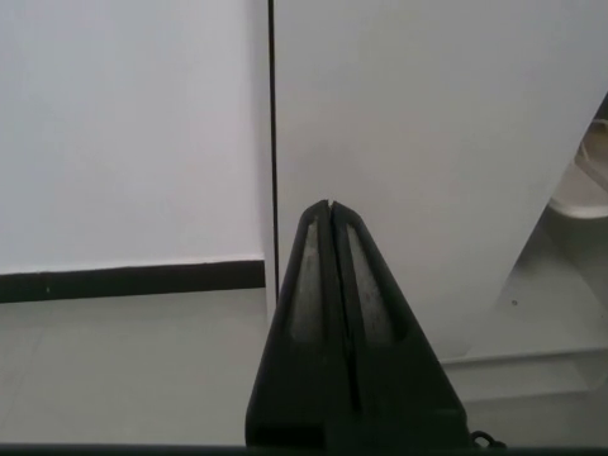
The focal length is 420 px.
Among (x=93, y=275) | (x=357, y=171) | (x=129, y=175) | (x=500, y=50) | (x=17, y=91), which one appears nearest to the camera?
(x=500, y=50)

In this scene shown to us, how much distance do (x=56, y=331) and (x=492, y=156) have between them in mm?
813

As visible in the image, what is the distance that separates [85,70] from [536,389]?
88.3 cm

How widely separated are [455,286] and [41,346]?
74.3 cm

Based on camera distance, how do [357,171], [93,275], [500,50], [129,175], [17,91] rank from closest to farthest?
[500,50] → [357,171] → [17,91] → [129,175] → [93,275]

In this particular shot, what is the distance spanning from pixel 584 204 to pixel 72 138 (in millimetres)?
705

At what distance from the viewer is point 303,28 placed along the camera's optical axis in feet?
0.871

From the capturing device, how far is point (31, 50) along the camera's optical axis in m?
0.542

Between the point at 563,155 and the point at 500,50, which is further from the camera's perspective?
the point at 563,155

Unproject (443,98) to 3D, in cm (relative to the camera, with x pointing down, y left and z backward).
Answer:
(-9.8, -10.5, -31.4)

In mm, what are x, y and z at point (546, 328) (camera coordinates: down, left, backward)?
(160, -384, -656)

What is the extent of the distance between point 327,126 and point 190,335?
600 millimetres

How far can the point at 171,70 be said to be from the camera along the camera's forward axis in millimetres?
579

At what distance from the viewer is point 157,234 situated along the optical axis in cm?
77.1

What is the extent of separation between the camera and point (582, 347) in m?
0.634

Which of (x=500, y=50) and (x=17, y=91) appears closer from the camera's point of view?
(x=500, y=50)

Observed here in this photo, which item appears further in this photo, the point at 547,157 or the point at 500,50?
the point at 547,157

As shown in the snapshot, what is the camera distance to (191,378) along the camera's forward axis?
2.399 ft

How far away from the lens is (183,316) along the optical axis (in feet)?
2.671

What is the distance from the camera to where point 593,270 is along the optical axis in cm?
71.4

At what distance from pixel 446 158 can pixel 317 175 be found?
111 mm

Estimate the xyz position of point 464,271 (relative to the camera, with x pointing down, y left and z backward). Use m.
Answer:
(0.048, -0.176, -0.456)

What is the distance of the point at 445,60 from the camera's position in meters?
0.294
